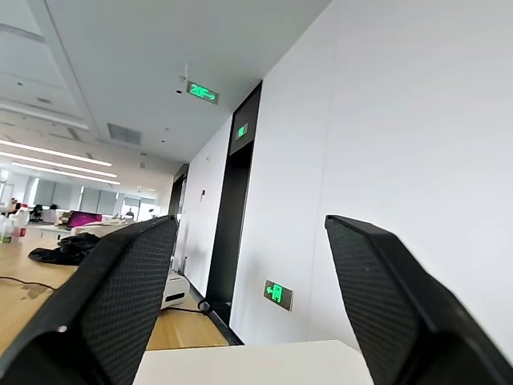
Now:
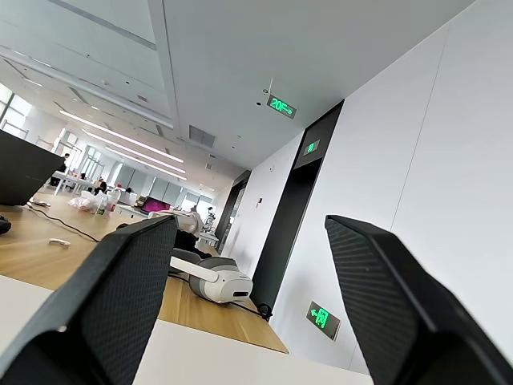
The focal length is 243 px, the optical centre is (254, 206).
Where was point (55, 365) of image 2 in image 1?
on the gripper
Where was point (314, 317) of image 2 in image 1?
[270, 294]
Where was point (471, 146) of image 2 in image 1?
[373, 110]
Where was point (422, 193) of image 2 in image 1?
[341, 160]
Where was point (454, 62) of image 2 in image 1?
[351, 31]
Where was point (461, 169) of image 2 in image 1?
[368, 133]
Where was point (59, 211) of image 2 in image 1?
out of view
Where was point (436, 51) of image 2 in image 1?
[335, 23]
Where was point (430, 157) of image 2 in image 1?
[343, 125]
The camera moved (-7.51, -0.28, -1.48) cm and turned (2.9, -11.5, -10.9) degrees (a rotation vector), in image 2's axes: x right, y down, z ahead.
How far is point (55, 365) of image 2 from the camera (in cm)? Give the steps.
In image 1: it moves with the camera, so can't triangulate
Estimated depth: about 4.9 cm
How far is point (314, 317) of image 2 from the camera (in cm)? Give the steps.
In image 1: (270, 294)
Lens distortion: small
Corrected for the turn = (270, 294) rotated by (-2.9, 11.5, 10.9) degrees = (302, 317)
Parallax in x = 302 - 314 = -12 px
Pixels from centre = 302 - 254 = 48 px
Depth = (focal length * move right - pixels from centre * move ahead) / parallax = (243 * (-7.51) - 48 * (-1.48)) / (-12) = (-1824.93 - (-71.04)) / (-12) = -1753.89 / (-12) = 146.2 cm
